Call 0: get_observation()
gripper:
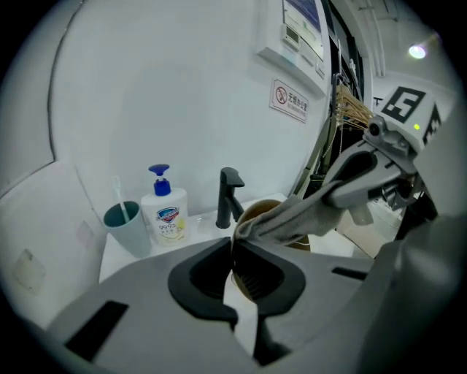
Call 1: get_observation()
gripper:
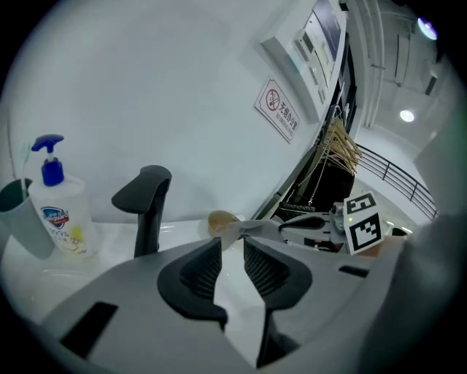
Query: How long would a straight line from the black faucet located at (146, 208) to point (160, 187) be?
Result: approximately 7.5 cm
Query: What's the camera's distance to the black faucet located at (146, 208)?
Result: approximately 7.2 cm
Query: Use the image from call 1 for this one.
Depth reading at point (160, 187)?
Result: approximately 13.8 cm
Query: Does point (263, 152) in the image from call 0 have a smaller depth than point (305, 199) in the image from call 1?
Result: yes
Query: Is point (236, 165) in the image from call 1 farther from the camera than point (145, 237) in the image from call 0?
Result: yes
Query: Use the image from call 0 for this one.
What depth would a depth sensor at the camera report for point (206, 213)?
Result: approximately 35.8 cm
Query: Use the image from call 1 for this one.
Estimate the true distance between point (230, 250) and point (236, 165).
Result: approximately 26.0 cm
